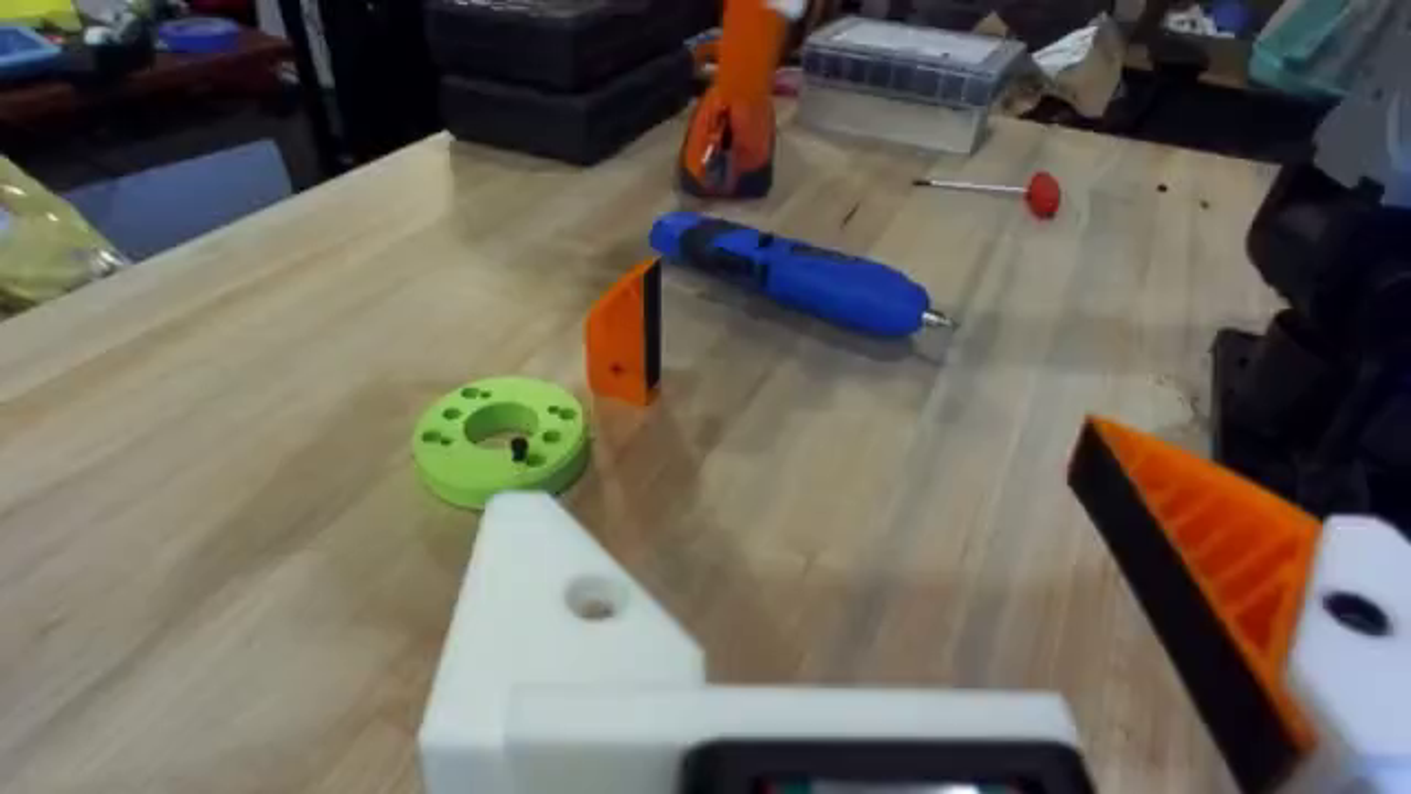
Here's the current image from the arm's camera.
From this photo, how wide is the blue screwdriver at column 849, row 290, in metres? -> 0.042 metres.
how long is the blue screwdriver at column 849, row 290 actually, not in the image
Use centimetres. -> 21.6 centimetres.
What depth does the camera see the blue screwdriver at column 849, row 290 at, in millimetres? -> 508 millimetres.
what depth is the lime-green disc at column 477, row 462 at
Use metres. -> 0.392 metres.
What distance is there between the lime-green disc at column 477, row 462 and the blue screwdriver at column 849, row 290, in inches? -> 10.0 inches.
